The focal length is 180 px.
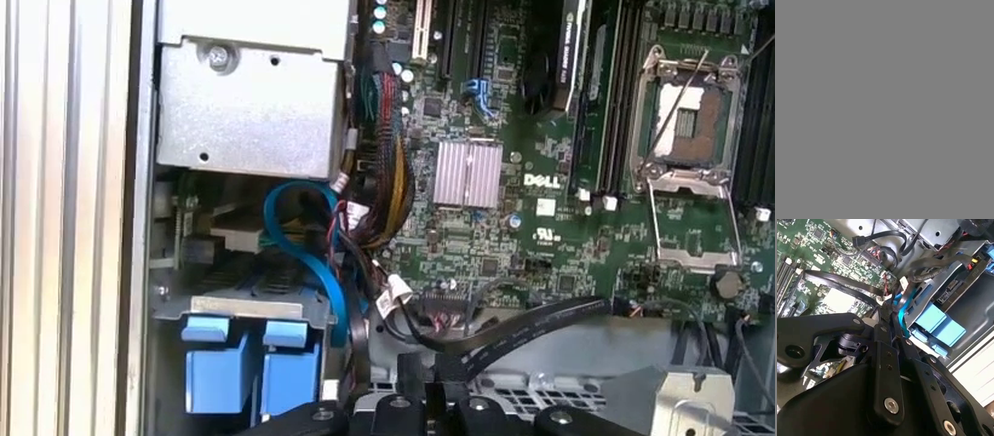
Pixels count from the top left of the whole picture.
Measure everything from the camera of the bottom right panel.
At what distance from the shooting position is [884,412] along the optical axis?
60mm

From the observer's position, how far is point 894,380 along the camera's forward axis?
0.252 feet

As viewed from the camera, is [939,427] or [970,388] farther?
[970,388]

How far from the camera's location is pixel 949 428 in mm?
65

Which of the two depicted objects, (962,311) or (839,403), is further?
(962,311)

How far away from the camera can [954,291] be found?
0.609 ft

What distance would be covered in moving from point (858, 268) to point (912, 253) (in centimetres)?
9.4

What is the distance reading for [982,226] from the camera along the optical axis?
167 mm

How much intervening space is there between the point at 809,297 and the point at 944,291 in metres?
0.242

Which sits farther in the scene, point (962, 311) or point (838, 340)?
point (962, 311)

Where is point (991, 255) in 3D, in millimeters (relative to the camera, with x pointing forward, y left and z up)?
(162, -94, 65)

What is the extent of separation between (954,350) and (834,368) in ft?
0.862

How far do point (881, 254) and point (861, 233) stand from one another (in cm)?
4.8

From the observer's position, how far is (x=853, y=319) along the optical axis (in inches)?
4.30

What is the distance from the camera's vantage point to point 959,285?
0.182 metres

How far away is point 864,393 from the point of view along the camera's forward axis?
0.072 m

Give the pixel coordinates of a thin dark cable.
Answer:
(905, 299)

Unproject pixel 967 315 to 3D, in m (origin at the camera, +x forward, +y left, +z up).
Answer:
(0.239, -0.108, 0.016)
